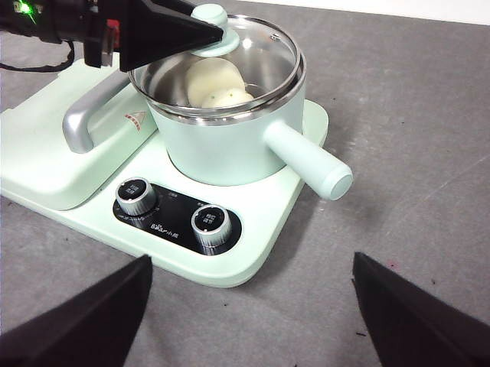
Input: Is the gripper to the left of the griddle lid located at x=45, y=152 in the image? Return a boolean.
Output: False
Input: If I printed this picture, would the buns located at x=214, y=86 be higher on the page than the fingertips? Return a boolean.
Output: True
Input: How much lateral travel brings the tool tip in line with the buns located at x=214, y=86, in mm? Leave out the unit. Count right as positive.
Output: -38
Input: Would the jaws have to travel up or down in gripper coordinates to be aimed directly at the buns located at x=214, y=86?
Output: up
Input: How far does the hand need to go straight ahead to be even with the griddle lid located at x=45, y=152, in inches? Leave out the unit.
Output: 9.3
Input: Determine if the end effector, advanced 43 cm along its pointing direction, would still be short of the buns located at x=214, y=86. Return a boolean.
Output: False
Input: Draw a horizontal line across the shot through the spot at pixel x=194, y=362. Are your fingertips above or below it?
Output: Above
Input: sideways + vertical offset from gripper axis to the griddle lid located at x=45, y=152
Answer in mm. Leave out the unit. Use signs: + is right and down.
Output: [-209, 27]
